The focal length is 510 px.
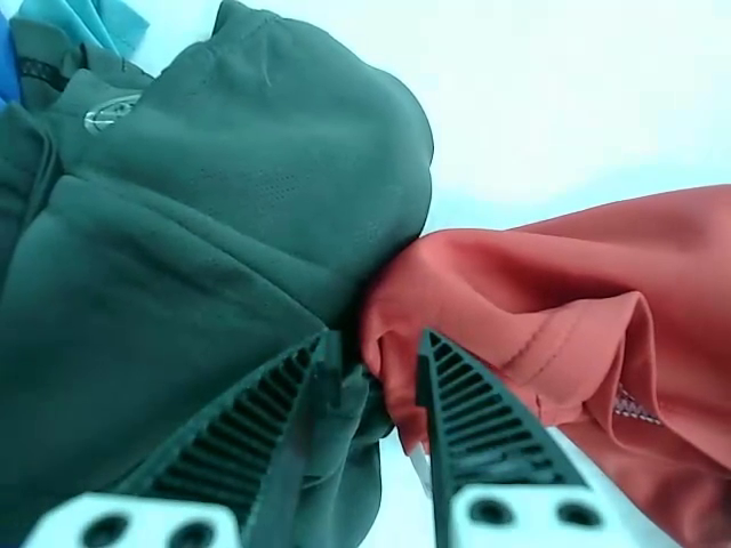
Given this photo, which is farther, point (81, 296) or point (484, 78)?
point (484, 78)

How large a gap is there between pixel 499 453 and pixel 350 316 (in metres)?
0.070

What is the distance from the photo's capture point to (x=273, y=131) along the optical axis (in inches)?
5.92

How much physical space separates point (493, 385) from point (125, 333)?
9.3 centimetres

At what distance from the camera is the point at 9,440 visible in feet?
0.429

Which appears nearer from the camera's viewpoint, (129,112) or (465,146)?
(129,112)

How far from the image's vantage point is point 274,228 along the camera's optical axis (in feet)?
0.458

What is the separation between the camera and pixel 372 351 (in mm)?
147

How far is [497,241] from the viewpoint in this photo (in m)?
0.151

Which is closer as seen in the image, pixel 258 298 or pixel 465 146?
pixel 258 298

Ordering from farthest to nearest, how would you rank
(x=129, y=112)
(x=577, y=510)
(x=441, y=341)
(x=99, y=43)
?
(x=99, y=43), (x=129, y=112), (x=441, y=341), (x=577, y=510)

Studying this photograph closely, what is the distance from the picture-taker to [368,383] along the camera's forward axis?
5.97 inches

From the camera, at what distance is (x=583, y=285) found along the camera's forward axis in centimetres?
15.3

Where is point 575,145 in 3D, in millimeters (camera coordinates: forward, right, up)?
(193, 78, 47)

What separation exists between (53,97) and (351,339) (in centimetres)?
13.2

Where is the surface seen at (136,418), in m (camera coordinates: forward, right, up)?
(0.134, -0.059, -0.038)

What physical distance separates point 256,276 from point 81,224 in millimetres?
46

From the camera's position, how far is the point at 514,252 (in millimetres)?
151

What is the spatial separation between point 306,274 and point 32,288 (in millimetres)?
68

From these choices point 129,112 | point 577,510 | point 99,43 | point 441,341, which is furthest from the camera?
point 99,43

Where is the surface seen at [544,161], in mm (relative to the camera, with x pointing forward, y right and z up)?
(193, 67, 41)

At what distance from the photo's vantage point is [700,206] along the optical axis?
15.6cm
